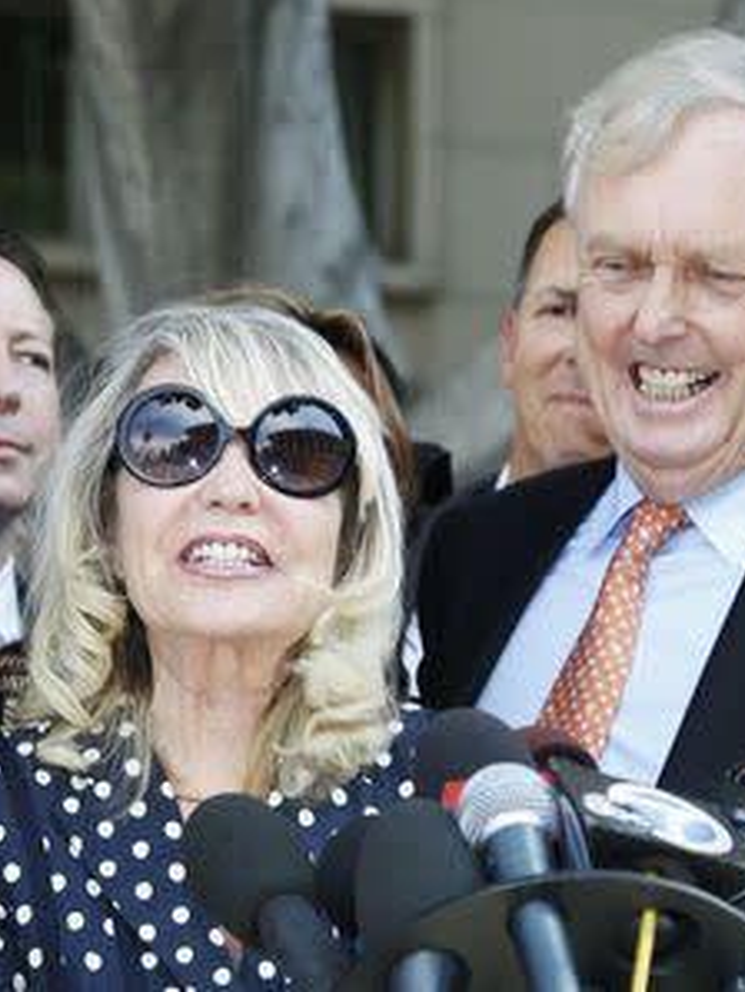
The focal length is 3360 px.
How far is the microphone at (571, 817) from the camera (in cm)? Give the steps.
Opposite edges: (546, 728), (590, 867)
Actual size parallel to the image plane ~ 13.7 cm
Apparent size = sqrt((590 - 546)**2 + (867 - 728)**2) = 146 px
Depth = focal length * actual size / apparent size = 3360 * 13.7 / 146 = 315.3 cm
